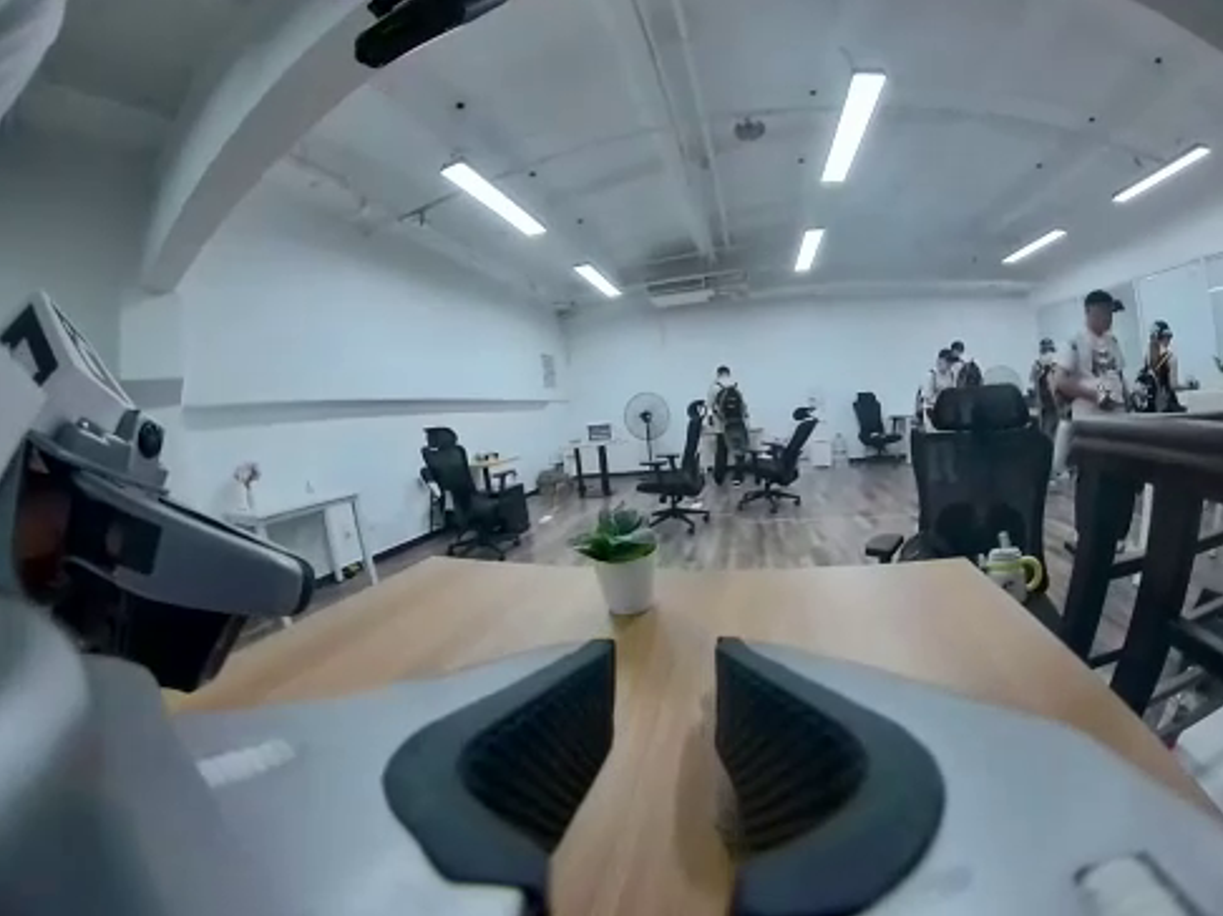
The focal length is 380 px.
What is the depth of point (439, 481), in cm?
268.0
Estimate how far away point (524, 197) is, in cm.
315.5
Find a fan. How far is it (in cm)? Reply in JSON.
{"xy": [645, 413], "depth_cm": 569.9}
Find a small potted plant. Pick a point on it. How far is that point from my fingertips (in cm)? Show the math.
Where the fingertips would meet: pixel (640, 627), depth ≈ 10.7 cm
Small potted plant: pixel (622, 544), depth ≈ 52.3 cm
Ahead = object depth - fingertip depth = 52.3 - 10.7 = 41.6 cm
Right of the fingertips ≈ -5.1 cm
Down from the fingertips ≈ 8.2 cm
Distance = sqrt(ahead^2 + right^2 + down^2) = sqrt(41.6^2 + (-5.1)^2 + 8.2^2) = 42.7 cm
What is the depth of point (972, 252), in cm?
454.0
